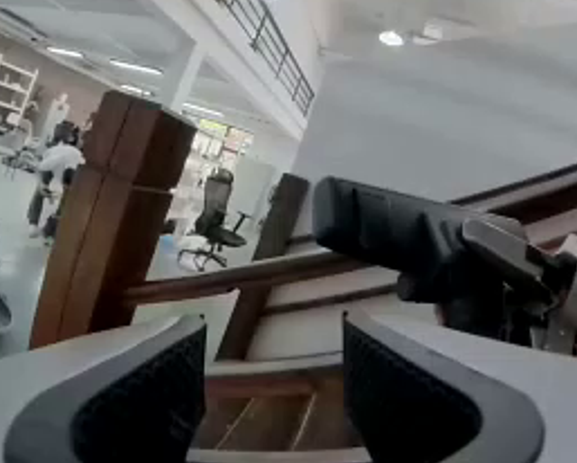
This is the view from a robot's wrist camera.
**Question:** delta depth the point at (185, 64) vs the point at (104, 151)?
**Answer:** Estimated 8.5 feet.

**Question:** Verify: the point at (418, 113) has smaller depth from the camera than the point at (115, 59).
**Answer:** Yes

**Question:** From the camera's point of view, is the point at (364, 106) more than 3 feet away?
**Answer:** Yes

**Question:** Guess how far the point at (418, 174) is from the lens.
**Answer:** 5.8 feet, roughly.

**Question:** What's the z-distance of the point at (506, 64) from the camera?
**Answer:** Close to 5.2 feet.

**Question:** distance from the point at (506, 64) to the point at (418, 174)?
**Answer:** 2.7 feet or so.

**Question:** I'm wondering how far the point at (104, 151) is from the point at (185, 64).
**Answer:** That's roughly 10.3 feet.

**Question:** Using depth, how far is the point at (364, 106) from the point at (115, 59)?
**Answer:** Around 13.8 feet.

